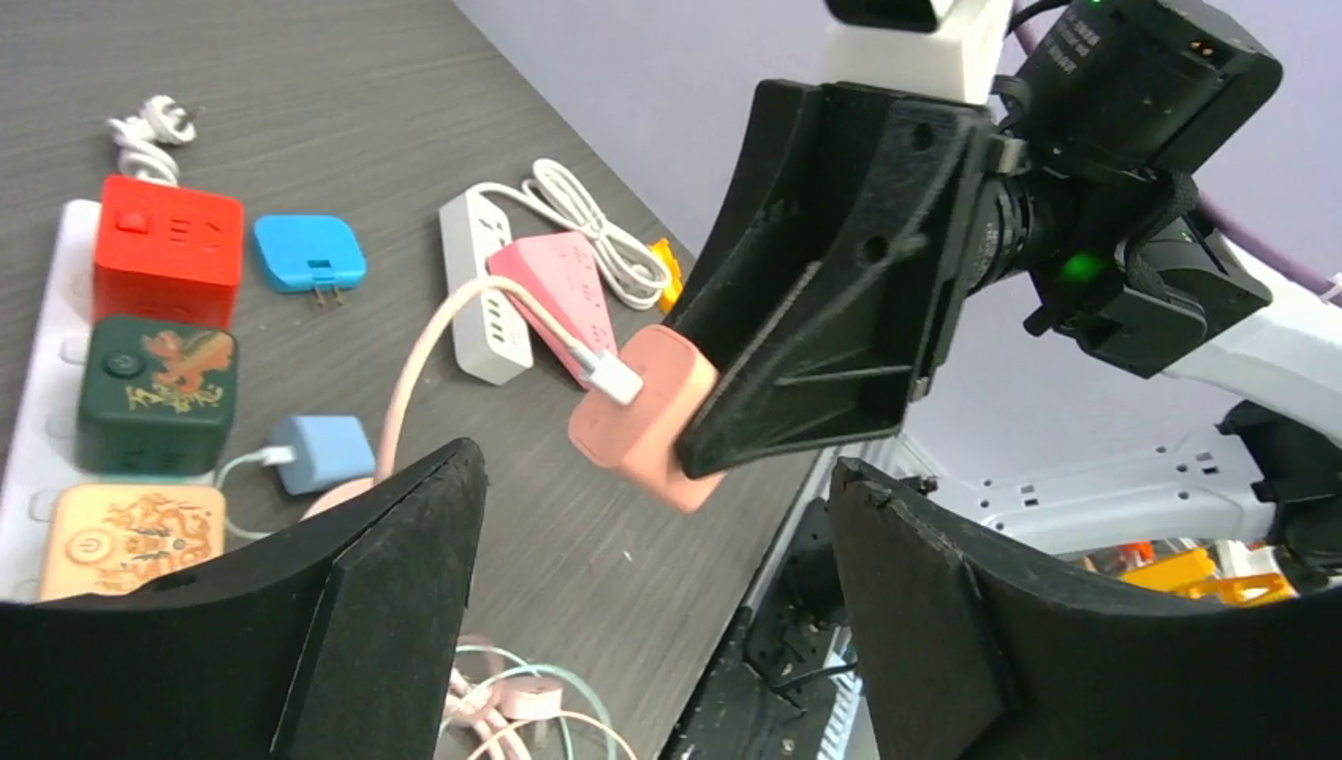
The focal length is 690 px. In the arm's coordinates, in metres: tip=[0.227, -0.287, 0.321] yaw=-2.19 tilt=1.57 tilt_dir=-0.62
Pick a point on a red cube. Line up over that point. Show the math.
Red cube: at (170, 228)
Where the gripper would land: (332, 744)
Error right in the image: about -0.162 m
Error up in the image: about 0.200 m
Image right, in the arm's axes = (cos(yaw), sin(yaw)) = (cos(-2.19), sin(-2.19)) = (-0.580, -0.814)
Image up, in the arm's axes = (-sin(yaw), cos(yaw)) = (0.814, -0.580)
Move = error right * image right + error up * image up = -0.162 * (-0.580, -0.814) + 0.200 * (0.814, -0.580) = (0.257, 0.016) m
Goal = tip + move = (0.227, -0.287) + (0.257, 0.016) = (0.484, -0.271) m
Distance to move = sqrt(0.257^2 + 0.016^2) = 0.257 m
Lined up before the move (within 0.02 m)? 0.257 >= 0.02, so no
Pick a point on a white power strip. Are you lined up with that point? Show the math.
White power strip: at (491, 339)
Where the gripper would land: (332, 744)
Error right in the image: about 0.021 m
Error up in the image: about 0.255 m
Image right, in the arm's axes = (cos(yaw), sin(yaw)) = (cos(-2.19), sin(-2.19)) = (-0.580, -0.814)
Image up, in the arm's axes = (-sin(yaw), cos(yaw)) = (0.814, -0.580)
Move = error right * image right + error up * image up = 0.021 * (-0.580, -0.814) + 0.255 * (0.814, -0.580) = (0.195, -0.165) m
Goal = tip + move = (0.227, -0.287) + (0.195, -0.165) = (0.422, -0.452) m
Distance to move = sqrt(0.195^2 + (-0.165)^2) = 0.255 m
Lined up (within 0.02 m)? 0.255 >= 0.02, so no
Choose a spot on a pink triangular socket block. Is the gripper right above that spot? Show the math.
Pink triangular socket block: at (546, 262)
Where the gripper would land: (332, 744)
Error right in the image: about 0.046 m
Error up in the image: about 0.344 m
Image right, in the arm's axes = (cos(yaw), sin(yaw)) = (cos(-2.19), sin(-2.19)) = (-0.580, -0.814)
Image up, in the arm's axes = (-sin(yaw), cos(yaw)) = (0.814, -0.580)
Move = error right * image right + error up * image up = 0.046 * (-0.580, -0.814) + 0.344 * (0.814, -0.580) = (0.253, -0.237) m
Goal = tip + move = (0.227, -0.287) + (0.253, -0.237) = (0.480, -0.524) m
Distance to move = sqrt(0.253^2 + (-0.237)^2) = 0.347 m
Lined up (within 0.02 m)? 0.347 >= 0.02, so no
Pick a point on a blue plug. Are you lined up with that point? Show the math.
Blue plug: at (309, 249)
Where the gripper would land: (332, 744)
Error right in the image: about -0.110 m
Error up in the image: about 0.292 m
Image right, in the arm's axes = (cos(yaw), sin(yaw)) = (cos(-2.19), sin(-2.19)) = (-0.580, -0.814)
Image up, in the arm's axes = (-sin(yaw), cos(yaw)) = (0.814, -0.580)
Move = error right * image right + error up * image up = -0.110 * (-0.580, -0.814) + 0.292 * (0.814, -0.580) = (0.301, -0.080) m
Goal = tip + move = (0.227, -0.287) + (0.301, -0.080) = (0.528, -0.367) m
Distance to move = sqrt(0.301^2 + (-0.080)^2) = 0.311 m
Lined up (within 0.02 m)? 0.311 >= 0.02, so no
